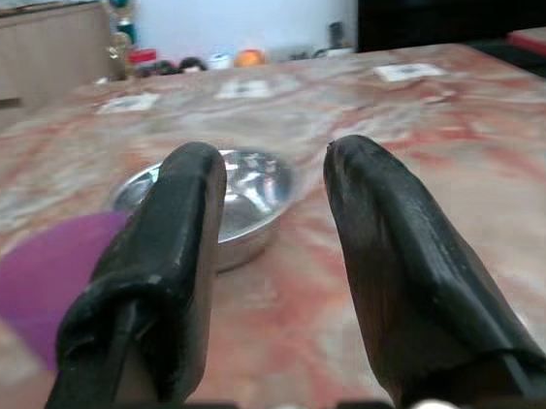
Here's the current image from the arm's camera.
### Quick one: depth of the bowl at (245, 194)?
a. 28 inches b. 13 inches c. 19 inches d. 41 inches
b.

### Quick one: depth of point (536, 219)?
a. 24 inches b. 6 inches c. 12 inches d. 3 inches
c.

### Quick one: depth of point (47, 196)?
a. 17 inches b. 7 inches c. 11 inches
a.

